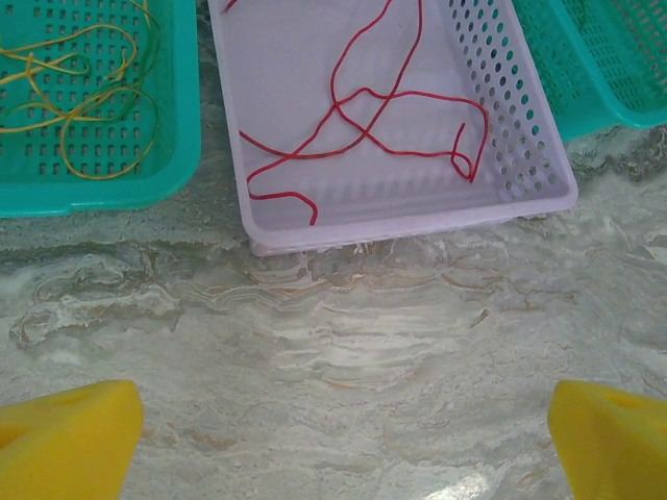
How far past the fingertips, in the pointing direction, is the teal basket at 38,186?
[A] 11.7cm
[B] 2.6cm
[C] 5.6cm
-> [A] 11.7cm
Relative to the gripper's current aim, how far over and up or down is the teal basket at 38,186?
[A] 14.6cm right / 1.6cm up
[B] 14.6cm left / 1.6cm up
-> [B] 14.6cm left / 1.6cm up
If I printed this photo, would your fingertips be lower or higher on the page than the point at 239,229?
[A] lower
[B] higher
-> [A] lower
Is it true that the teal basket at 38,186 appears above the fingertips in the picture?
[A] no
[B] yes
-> [B] yes
